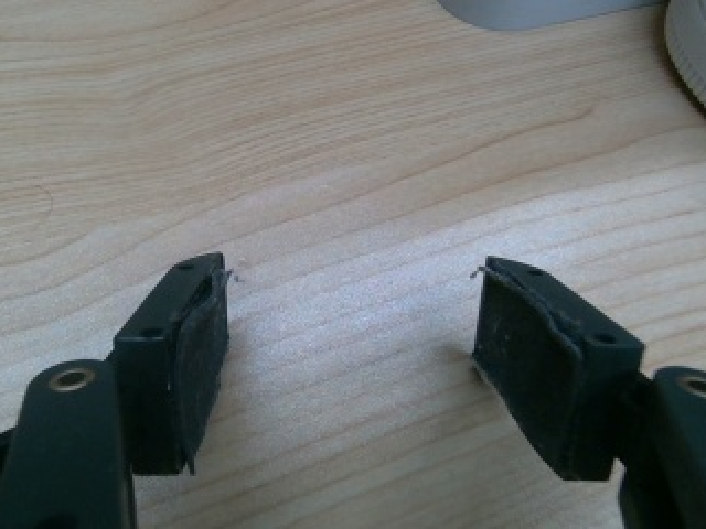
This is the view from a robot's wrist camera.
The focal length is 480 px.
[INFO] depth to the spot at pixel <693, 62>: 16.3 centimeters
[INFO] the spot at pixel <345, 311> camera depth: 11.4 centimeters
[INFO] the spot at pixel <365, 150> camera depth: 14.1 centimeters
[INFO] 3D distance between the spot at pixel <272, 389> and the spot at pixel <140, 430>: 3.9 centimeters
[INFO] the spot at pixel <272, 389> depth: 10.3 centimeters
